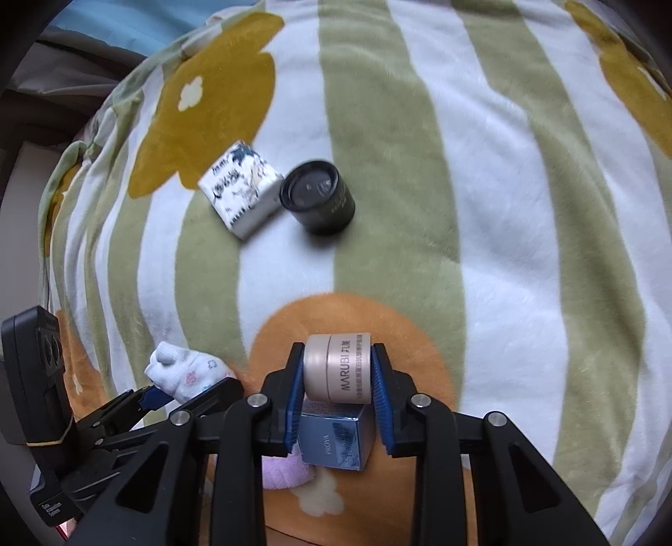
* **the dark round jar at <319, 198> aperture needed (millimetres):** 40
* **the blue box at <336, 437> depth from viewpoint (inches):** 4.4
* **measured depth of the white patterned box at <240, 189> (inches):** 7.4
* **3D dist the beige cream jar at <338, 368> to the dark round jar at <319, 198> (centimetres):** 11.0
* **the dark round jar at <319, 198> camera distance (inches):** 6.4
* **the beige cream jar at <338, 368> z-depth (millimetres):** 105
